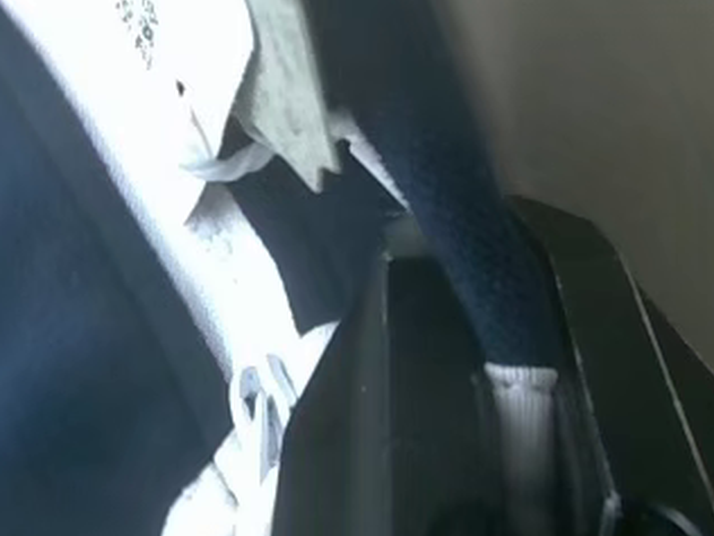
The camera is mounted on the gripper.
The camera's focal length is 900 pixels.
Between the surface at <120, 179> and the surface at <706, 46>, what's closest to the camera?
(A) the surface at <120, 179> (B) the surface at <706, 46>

B

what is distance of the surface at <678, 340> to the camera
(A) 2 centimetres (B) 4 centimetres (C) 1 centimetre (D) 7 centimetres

D

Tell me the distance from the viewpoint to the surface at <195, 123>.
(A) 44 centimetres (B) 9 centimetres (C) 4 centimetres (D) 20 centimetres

B

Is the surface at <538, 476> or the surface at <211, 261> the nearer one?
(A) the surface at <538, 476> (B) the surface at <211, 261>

A

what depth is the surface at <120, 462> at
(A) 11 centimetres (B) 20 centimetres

A

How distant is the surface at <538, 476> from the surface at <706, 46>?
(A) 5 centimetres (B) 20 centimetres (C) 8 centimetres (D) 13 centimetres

A

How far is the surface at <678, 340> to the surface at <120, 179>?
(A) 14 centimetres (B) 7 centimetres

B

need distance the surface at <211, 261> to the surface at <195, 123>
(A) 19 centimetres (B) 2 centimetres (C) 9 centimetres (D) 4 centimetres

B

